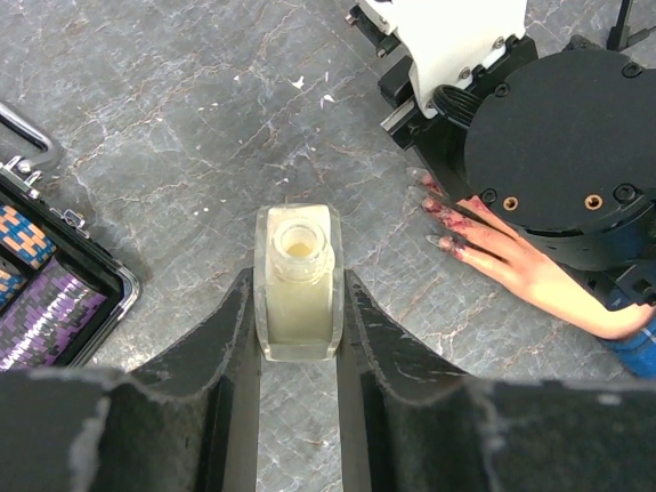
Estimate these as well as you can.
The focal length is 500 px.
Planning a pinch grasp: is the small pale bottle at pixel column 299, row 269 narrower than the 0.88 cm finger gap?
Answer:
no
What distance is the small pale bottle at pixel column 299, row 269 from the camera at in cm?
Answer:
11.7 cm
how long is the thing, the small pale bottle at pixel column 299, row 269
(Unit: cm)
Answer:
4.0 cm
